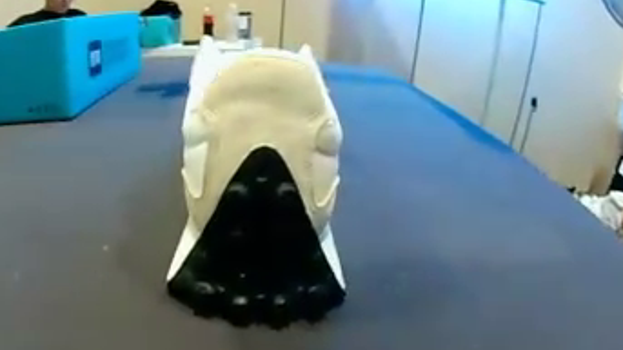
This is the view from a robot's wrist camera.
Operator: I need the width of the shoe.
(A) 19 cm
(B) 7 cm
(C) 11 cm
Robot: B
